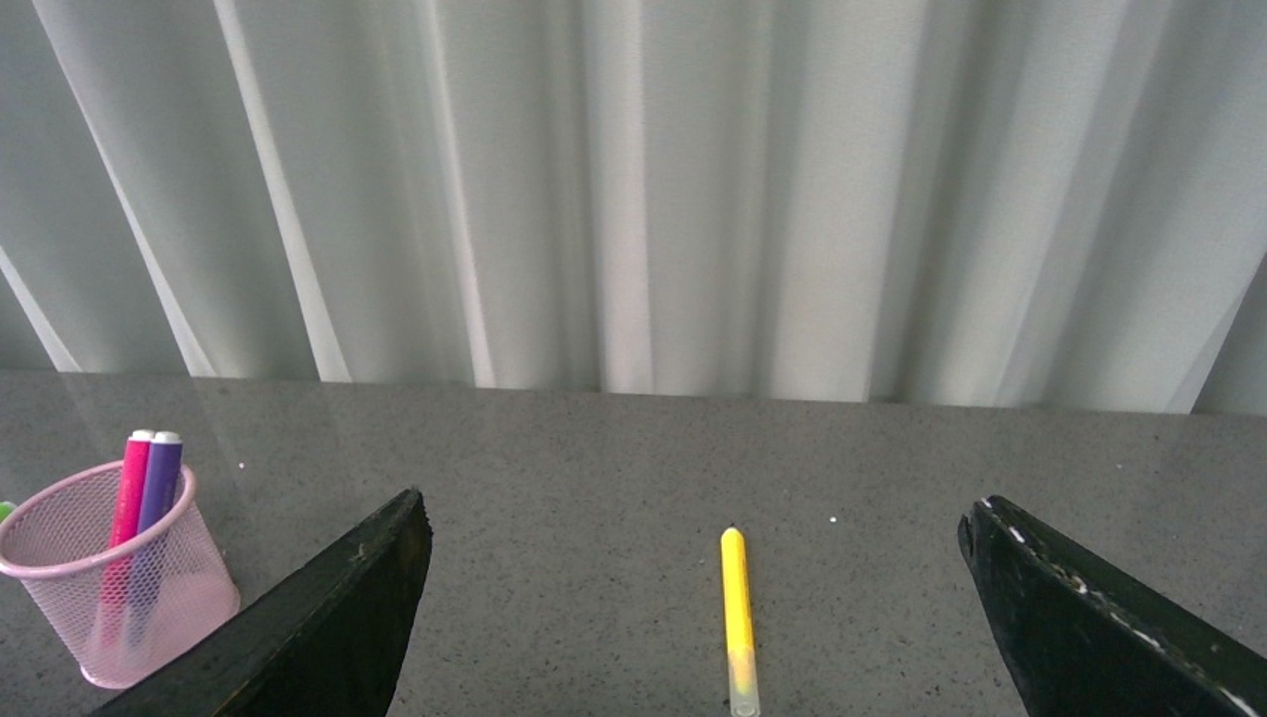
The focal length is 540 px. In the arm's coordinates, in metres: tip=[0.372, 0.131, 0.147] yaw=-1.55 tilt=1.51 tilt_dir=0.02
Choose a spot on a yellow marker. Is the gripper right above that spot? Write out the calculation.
Yellow marker: at (741, 649)
Spot straight below the gripper: below the picture
Error right in the picture ~ 0.053 m
Error up in the picture ~ 0.101 m
Picture right, in the arm's axes = (cos(yaw), sin(yaw)) = (cos(-1.55), sin(-1.55)) = (0.021, -1.000)
Picture up, in the arm's axes = (-sin(yaw), cos(yaw)) = (1.000, 0.021)
Move = error right * picture right + error up * picture up = 0.053 * (0.021, -1.000) + 0.101 * (1.000, 0.021) = (0.102, -0.051) m
Goal = tip + move = (0.372, 0.131) + (0.102, -0.051) = (0.474, 0.080) m
Distance to move = sqrt(0.102**2 + (-0.051)**2) = 0.114 m
Lined up (within 0.02 m)? 0.114 >= 0.02, so no
